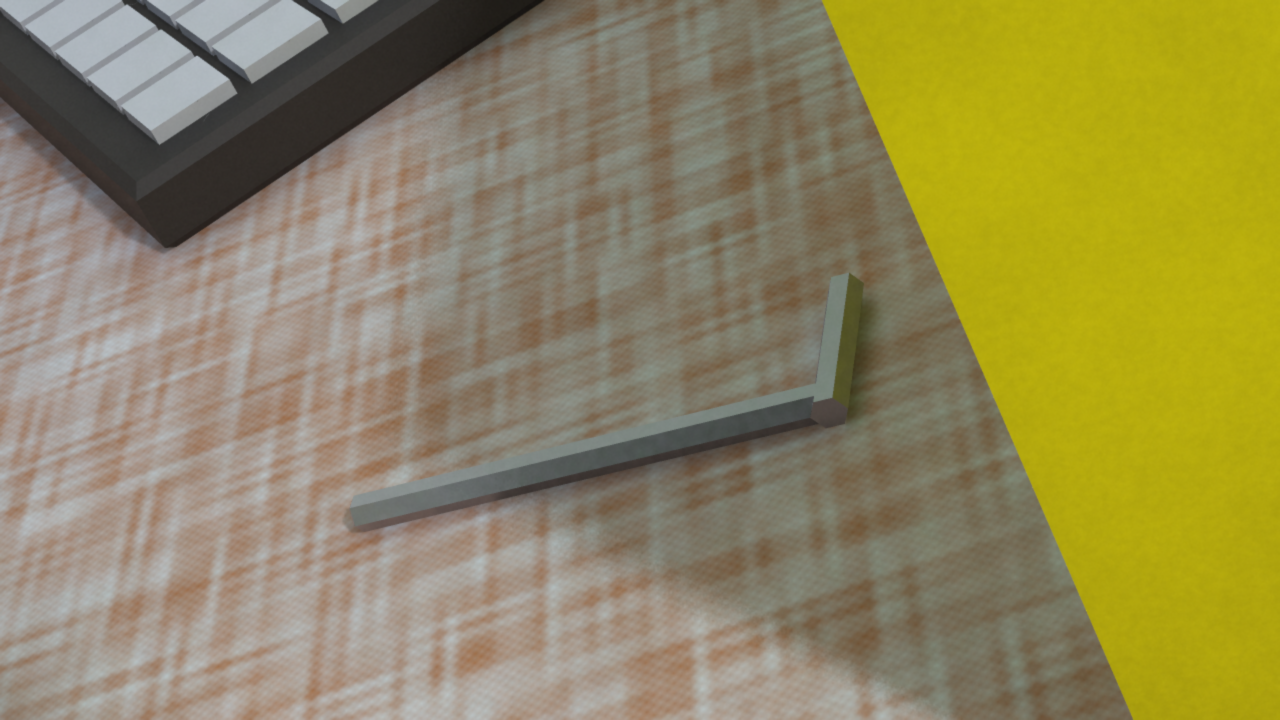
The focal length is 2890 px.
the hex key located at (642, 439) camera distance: 381mm.
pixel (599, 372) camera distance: 406mm.
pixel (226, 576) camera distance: 404mm.
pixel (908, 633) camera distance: 336mm.
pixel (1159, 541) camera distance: 273mm.
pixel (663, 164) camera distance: 445mm.
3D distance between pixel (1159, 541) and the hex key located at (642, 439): 119mm.
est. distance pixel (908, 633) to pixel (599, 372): 84mm.
